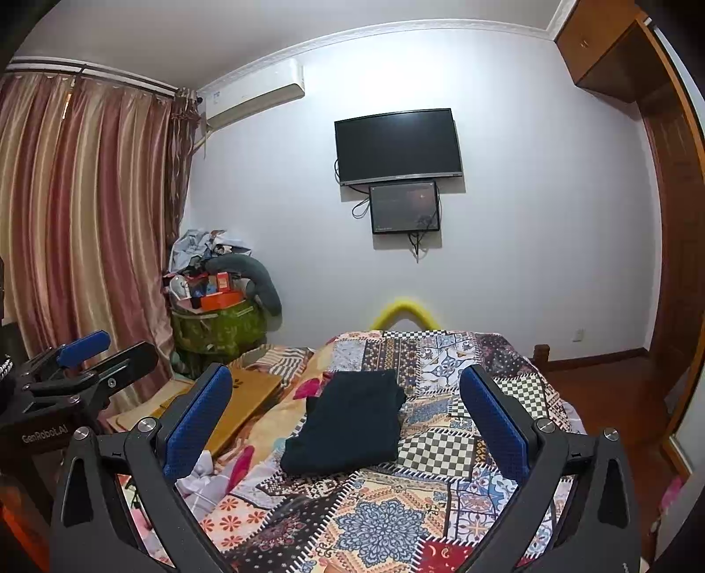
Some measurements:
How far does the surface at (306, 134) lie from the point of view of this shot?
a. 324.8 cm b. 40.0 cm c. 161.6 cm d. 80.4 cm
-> c.
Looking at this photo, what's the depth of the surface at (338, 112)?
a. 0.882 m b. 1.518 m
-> b.
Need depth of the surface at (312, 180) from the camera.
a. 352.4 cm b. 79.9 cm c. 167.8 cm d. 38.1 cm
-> c.
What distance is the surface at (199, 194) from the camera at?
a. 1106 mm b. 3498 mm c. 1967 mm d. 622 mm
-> c.
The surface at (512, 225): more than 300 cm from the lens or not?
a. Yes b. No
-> b.
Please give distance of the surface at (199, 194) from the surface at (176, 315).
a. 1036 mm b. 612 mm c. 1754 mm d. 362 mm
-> a.
